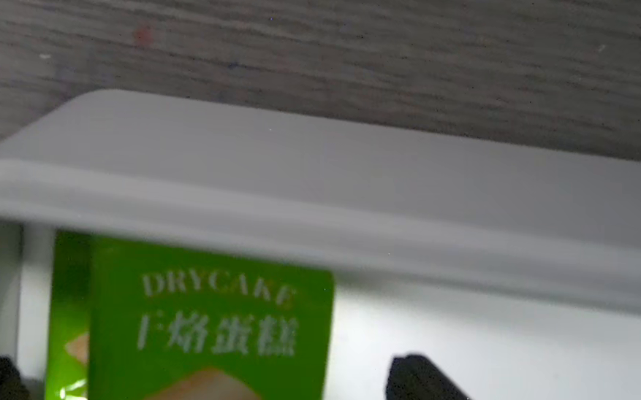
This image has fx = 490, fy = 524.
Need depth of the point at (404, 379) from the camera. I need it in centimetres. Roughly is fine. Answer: 9 cm
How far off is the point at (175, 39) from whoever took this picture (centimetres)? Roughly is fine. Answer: 10 cm
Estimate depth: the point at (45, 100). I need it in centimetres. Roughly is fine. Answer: 10 cm
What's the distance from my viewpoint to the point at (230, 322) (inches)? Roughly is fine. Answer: 4 in
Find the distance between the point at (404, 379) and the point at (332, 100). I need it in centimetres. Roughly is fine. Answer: 5 cm
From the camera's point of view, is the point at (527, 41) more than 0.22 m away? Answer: no
